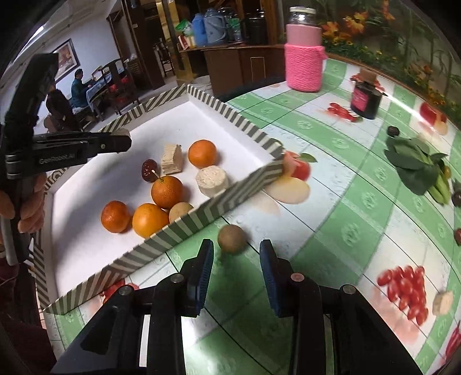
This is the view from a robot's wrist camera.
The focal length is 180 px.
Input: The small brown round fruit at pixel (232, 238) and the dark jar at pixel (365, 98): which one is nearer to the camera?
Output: the small brown round fruit
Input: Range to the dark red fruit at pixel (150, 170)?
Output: 17.8 centimetres
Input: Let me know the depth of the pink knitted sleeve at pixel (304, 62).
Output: 23.9 centimetres
